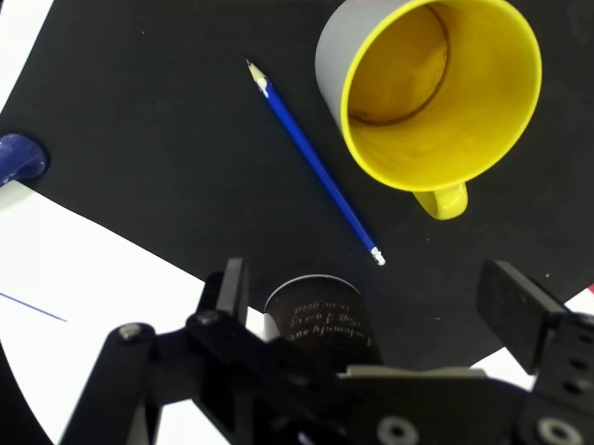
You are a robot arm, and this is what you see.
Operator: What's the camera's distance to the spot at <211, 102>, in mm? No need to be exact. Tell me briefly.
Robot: 265 millimetres from the camera.
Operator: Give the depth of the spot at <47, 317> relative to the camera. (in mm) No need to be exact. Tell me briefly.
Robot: Close to 346 millimetres.
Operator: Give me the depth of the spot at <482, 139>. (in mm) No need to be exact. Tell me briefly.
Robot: About 203 millimetres from the camera.
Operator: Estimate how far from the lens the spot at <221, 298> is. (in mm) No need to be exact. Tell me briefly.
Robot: It's about 128 millimetres away.
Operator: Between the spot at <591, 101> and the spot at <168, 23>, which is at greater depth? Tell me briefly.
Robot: The spot at <591, 101>, by depth.
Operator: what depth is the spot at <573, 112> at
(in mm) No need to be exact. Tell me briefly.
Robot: Estimated at 288 millimetres.
